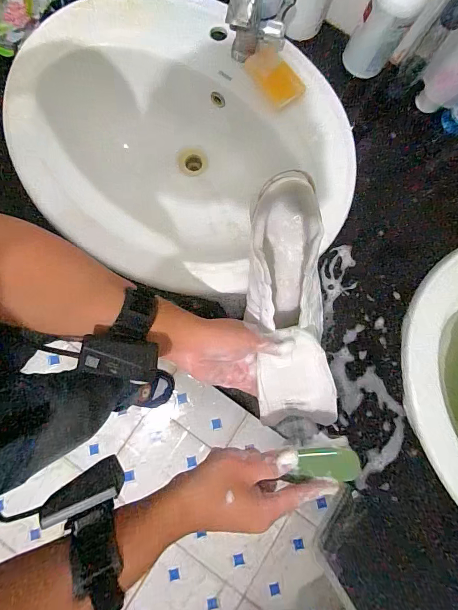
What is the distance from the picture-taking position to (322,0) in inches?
16.25

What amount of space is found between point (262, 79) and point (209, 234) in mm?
256

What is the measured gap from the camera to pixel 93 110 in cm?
49.1

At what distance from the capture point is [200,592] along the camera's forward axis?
118.1cm

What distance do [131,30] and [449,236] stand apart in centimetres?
58.0

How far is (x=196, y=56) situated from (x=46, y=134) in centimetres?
26.5

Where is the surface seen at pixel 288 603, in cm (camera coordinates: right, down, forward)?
(18.0, 90.1, 117.6)

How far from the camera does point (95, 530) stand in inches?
12.45

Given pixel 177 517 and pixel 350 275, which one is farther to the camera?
pixel 350 275

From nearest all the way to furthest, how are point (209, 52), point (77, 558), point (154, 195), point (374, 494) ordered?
1. point (77, 558)
2. point (209, 52)
3. point (154, 195)
4. point (374, 494)

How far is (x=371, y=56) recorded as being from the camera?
1.424 ft

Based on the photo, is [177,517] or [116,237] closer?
[177,517]

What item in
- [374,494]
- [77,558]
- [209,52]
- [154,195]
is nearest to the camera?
[77,558]

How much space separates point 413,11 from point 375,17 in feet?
0.148

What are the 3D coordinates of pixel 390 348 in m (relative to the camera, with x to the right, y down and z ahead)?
(0.224, 0.055, 0.476)

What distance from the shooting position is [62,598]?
0.291 meters

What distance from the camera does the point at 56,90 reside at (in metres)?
0.465

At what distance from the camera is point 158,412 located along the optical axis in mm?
1209

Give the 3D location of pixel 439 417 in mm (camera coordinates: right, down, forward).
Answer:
(278, 143, 469)

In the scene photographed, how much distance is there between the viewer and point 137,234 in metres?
0.481

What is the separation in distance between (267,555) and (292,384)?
3.444 feet

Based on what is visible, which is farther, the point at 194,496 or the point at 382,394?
the point at 382,394

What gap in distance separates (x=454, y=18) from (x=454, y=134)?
17.3 cm
